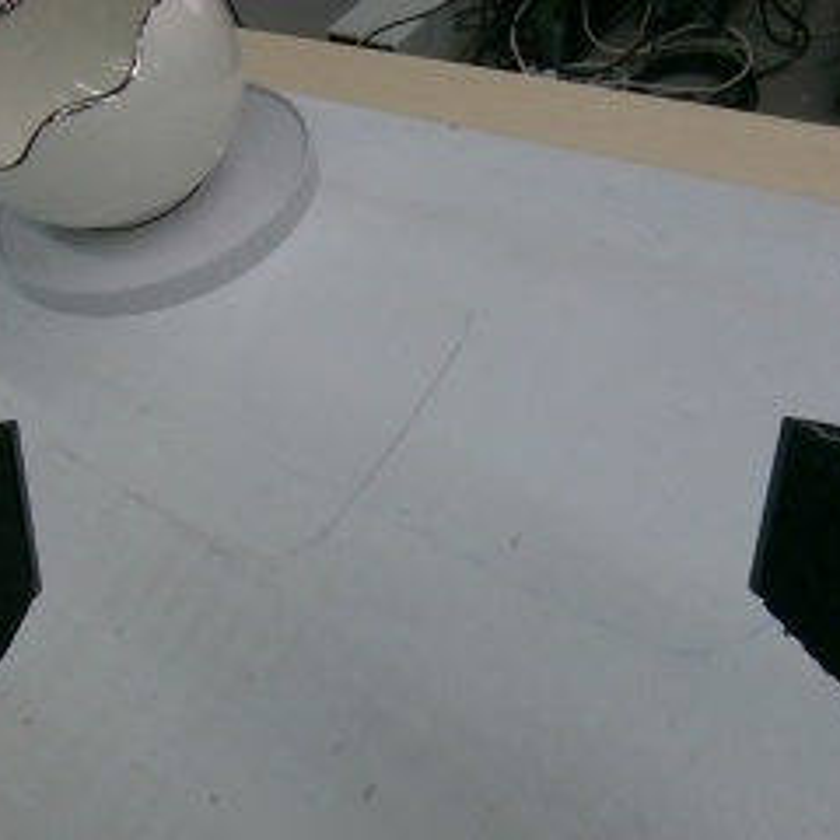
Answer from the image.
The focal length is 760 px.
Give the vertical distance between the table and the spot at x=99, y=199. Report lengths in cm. 4.7 centimetres.
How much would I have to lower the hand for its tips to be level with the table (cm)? 13.3 centimetres.
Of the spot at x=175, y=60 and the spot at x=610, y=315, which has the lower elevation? The spot at x=610, y=315.
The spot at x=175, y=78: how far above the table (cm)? 8.2 centimetres.
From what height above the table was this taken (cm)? 22.7 centimetres.
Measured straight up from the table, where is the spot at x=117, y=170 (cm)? 6.0 centimetres.
